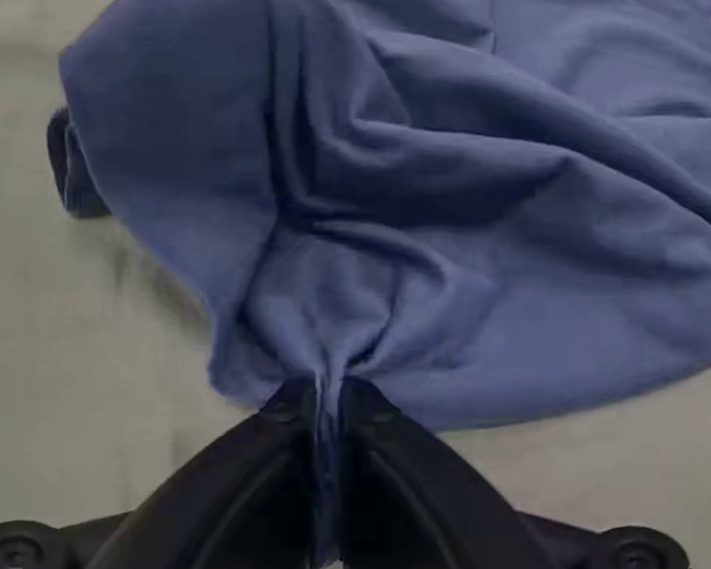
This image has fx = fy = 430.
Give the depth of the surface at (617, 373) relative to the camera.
About 16.8 centimetres
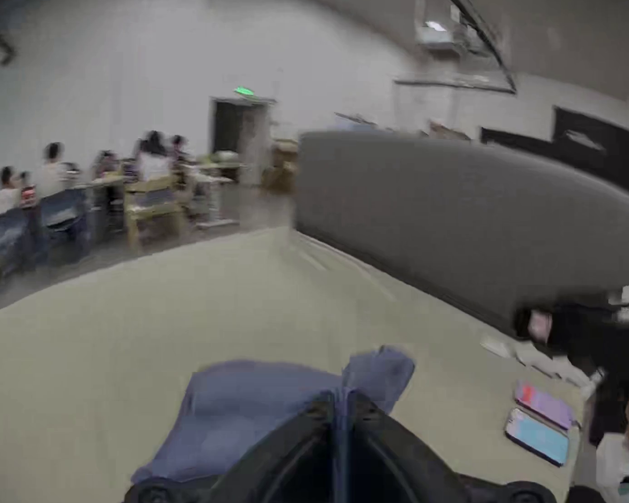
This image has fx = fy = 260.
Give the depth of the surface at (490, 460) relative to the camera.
About 26.4 centimetres
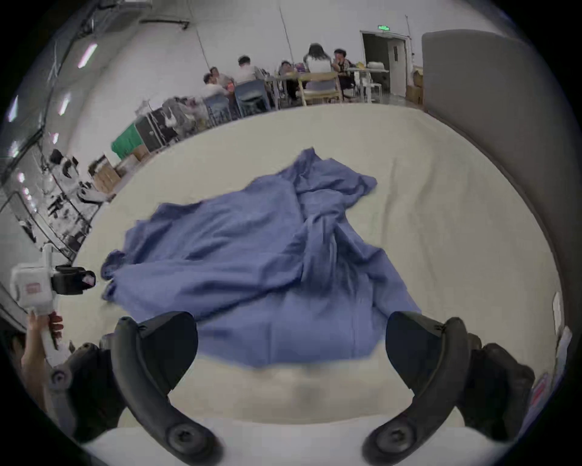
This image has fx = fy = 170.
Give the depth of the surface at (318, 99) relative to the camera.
About 205.6 centimetres
